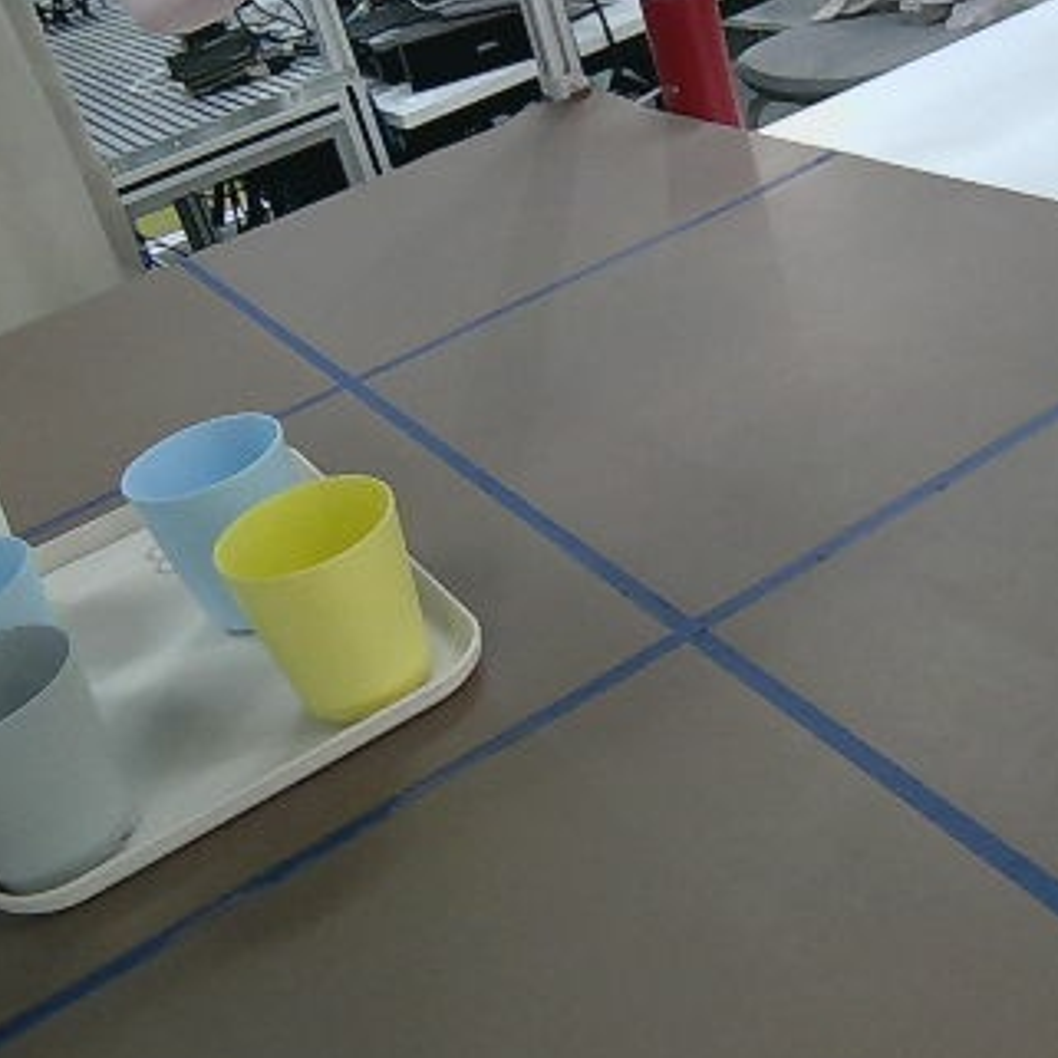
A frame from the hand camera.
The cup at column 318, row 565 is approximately 0.065 m in width.
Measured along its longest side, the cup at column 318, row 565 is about 0.101 m.
